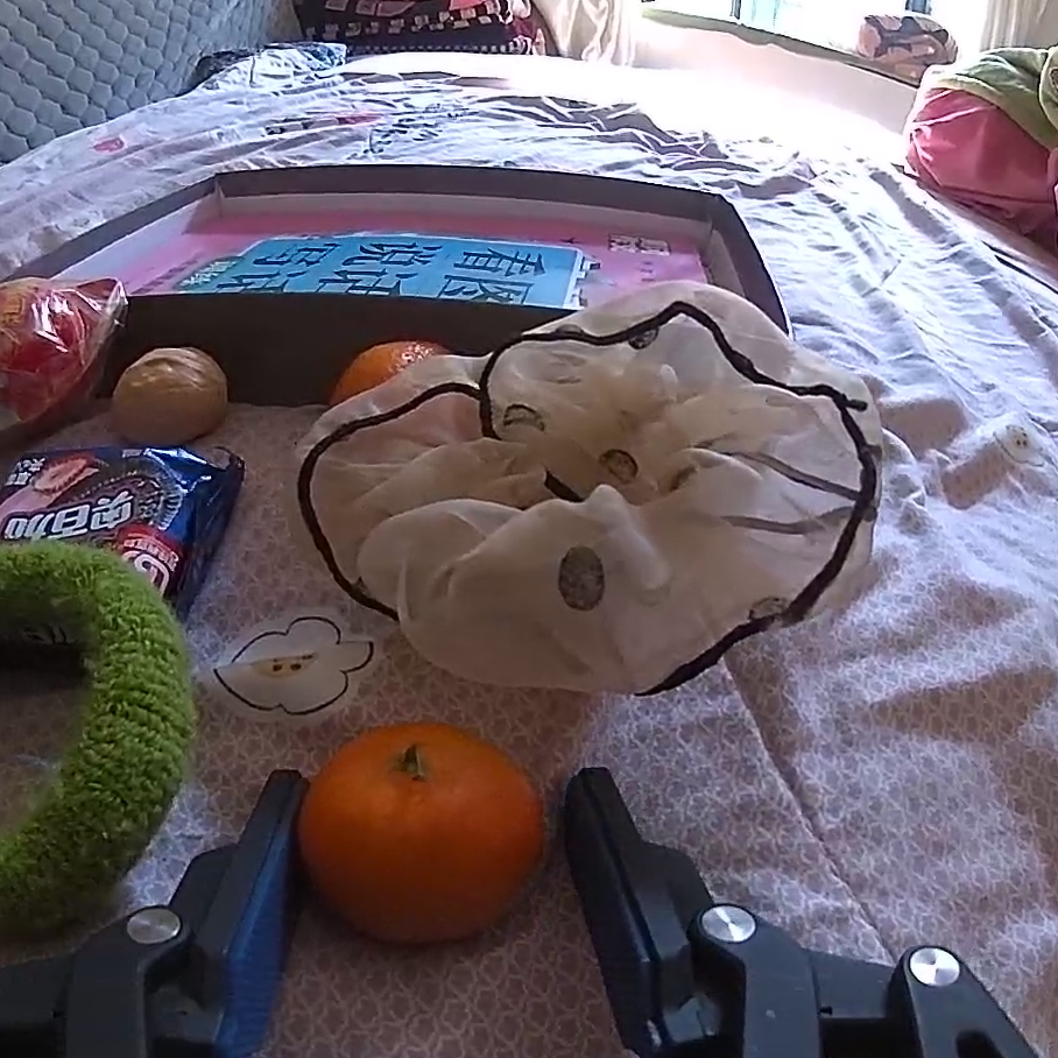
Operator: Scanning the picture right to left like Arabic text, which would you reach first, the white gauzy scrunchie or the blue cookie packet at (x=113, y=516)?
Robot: the white gauzy scrunchie
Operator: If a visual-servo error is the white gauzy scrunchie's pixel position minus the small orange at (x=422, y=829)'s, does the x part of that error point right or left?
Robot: right
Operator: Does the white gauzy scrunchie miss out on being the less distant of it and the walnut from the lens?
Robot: no
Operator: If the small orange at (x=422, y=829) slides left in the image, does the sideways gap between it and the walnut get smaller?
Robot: yes
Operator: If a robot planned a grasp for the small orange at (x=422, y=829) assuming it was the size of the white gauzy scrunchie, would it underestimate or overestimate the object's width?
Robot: overestimate
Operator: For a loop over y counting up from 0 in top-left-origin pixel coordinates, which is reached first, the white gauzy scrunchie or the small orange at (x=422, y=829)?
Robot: the white gauzy scrunchie
